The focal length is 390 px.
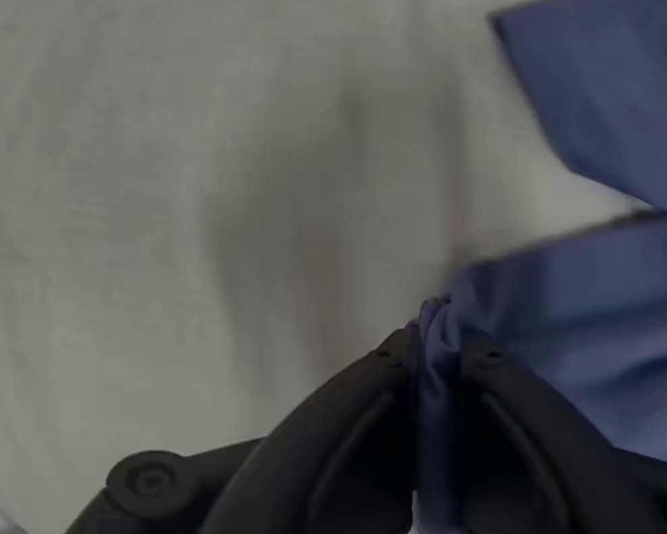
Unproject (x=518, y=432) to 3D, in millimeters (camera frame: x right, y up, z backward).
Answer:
(32, -33, -64)

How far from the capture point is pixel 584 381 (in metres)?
0.11

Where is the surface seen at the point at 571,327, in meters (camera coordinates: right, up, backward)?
(0.075, -0.024, -0.109)

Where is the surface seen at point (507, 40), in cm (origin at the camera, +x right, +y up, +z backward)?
(6.8, 9.2, -12.6)

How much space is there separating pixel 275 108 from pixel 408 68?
0.05m

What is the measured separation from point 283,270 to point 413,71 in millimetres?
89

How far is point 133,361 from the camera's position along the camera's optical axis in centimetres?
13.7

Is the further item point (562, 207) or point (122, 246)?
point (122, 246)

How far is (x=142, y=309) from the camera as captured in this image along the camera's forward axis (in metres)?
0.14

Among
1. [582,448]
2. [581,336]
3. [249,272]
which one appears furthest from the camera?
[249,272]

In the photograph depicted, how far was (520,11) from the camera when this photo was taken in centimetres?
12.5

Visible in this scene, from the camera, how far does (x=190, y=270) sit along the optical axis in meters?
0.14

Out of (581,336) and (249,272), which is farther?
(249,272)

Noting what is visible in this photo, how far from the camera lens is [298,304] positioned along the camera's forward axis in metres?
0.13

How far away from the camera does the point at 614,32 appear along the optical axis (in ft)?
0.36

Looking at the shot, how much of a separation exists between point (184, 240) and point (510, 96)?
0.443 feet

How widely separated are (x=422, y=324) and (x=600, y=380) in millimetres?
65

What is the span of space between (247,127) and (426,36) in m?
0.08

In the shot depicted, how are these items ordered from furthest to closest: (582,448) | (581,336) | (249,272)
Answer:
1. (249,272)
2. (581,336)
3. (582,448)

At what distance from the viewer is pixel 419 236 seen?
12.6cm

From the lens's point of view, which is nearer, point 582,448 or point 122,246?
point 582,448

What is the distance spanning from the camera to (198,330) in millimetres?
134

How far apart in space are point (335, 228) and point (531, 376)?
7.8cm
